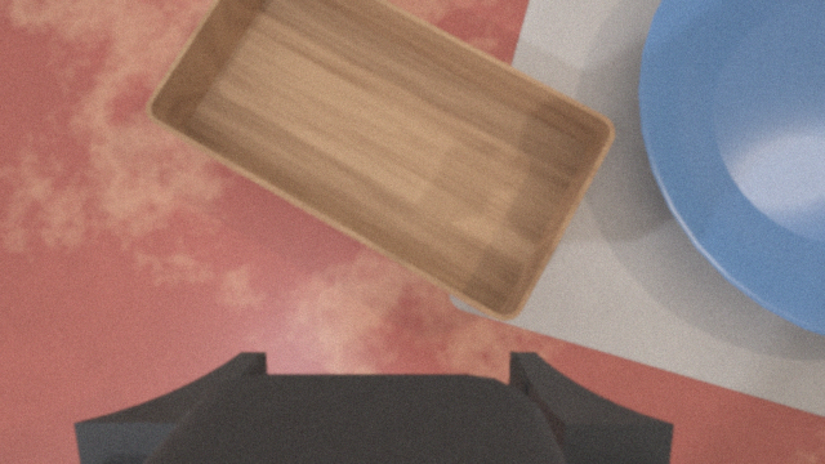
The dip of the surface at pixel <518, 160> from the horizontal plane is 0 degrees.
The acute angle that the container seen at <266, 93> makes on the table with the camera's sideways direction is 30 degrees.
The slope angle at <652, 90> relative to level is 27 degrees.
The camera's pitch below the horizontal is 83 degrees.
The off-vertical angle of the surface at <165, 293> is 90 degrees.
